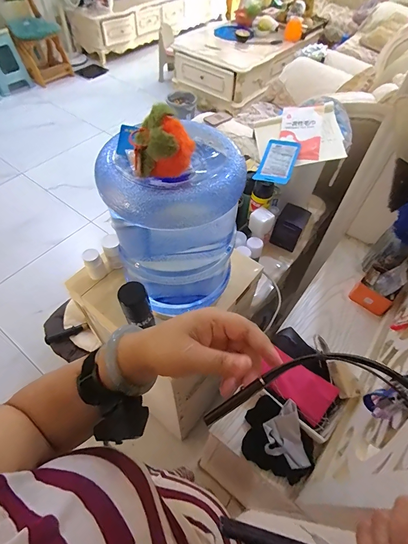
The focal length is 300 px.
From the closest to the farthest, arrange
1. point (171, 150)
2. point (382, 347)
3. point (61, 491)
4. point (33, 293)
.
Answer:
point (61, 491) < point (171, 150) < point (382, 347) < point (33, 293)

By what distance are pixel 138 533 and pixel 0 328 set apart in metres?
1.817

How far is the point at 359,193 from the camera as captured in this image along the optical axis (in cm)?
84.5

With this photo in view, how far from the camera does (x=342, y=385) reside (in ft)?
1.999

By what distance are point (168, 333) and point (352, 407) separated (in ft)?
1.564

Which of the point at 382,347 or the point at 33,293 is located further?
the point at 33,293

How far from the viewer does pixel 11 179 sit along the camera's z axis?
95.79 inches

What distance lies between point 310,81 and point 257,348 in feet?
8.164

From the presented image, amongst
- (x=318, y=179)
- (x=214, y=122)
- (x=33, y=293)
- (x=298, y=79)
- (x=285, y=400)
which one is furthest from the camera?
(x=298, y=79)

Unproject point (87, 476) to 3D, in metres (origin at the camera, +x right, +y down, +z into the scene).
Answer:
(-0.111, 0.195, 0.291)

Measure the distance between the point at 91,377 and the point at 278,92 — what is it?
2.398 meters

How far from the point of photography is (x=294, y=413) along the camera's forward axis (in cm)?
57.0

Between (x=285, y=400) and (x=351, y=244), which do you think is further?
(x=351, y=244)

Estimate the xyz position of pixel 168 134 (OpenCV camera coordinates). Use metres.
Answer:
(-0.040, -0.152, 0.337)

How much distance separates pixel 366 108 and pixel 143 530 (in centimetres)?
130.0

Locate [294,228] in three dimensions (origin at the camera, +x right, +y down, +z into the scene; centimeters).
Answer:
(32.3, -15.5, 109.1)

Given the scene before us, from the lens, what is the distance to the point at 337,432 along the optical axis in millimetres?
577

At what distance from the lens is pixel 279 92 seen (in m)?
2.172

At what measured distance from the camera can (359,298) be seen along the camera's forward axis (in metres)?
0.793

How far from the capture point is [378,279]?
31.13 inches

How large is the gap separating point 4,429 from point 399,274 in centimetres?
83.4

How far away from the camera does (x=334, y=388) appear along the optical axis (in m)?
0.593

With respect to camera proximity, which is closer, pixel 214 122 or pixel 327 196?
pixel 327 196
